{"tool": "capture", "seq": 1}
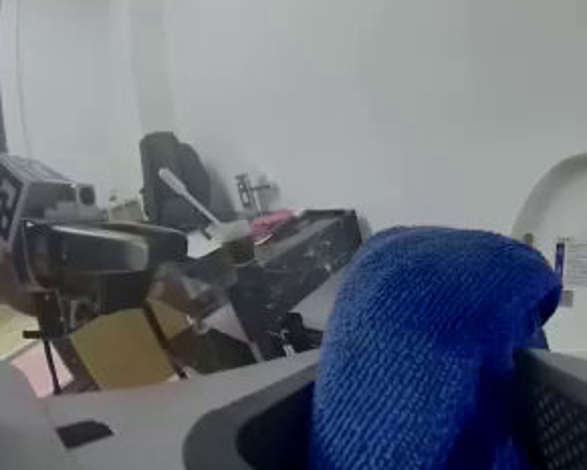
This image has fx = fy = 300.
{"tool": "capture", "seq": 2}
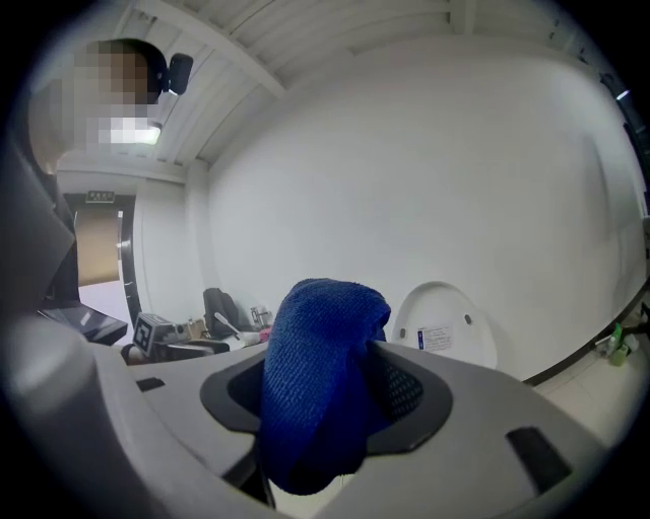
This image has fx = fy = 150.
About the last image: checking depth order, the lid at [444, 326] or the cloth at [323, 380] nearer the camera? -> The cloth.
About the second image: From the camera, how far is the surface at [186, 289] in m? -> 1.395 m.
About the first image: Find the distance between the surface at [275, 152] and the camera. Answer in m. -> 1.144 m.
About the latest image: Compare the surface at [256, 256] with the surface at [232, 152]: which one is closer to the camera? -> The surface at [256, 256].
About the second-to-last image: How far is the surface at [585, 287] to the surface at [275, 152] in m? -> 1.065 m.
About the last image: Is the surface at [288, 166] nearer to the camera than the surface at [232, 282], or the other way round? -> The surface at [288, 166].
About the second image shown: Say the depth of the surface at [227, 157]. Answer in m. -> 1.420 m.
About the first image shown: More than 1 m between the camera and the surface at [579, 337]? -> No.
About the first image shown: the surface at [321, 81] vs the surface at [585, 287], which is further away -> The surface at [321, 81].
